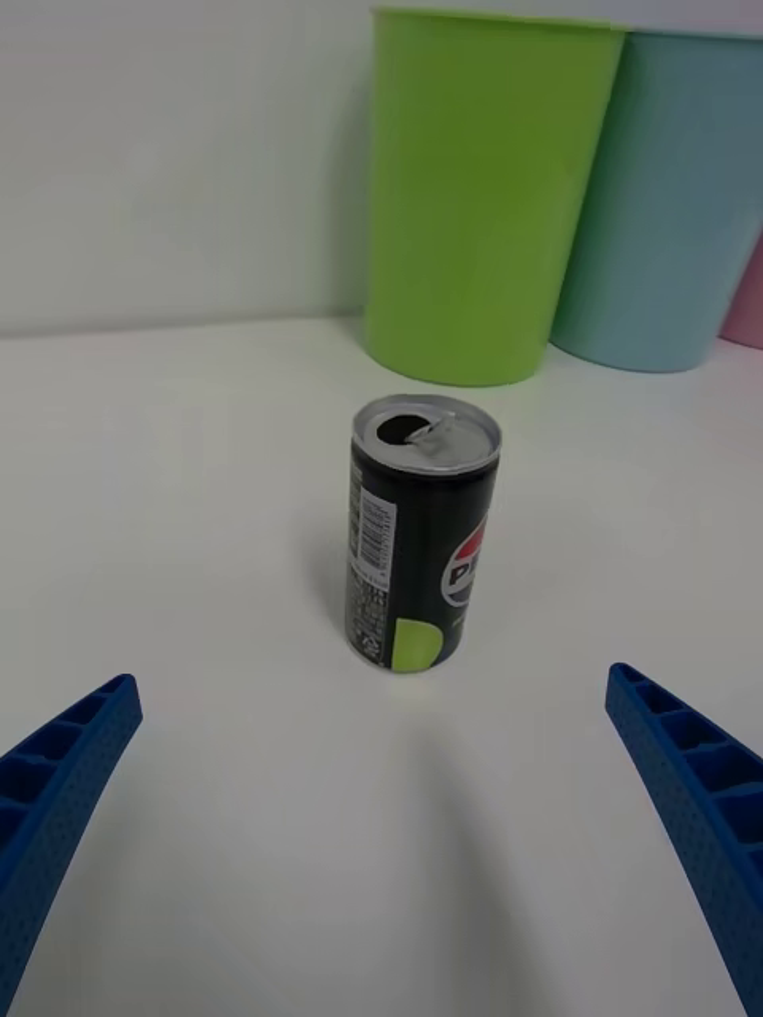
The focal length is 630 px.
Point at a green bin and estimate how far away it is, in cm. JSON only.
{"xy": [484, 161], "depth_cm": 37.6}
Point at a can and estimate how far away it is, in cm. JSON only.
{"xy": [420, 488], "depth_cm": 20.4}
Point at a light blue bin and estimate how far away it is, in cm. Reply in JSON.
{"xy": [674, 202], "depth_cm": 43.2}
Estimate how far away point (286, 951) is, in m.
0.18
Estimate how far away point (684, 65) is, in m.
0.39
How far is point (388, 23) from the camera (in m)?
0.36
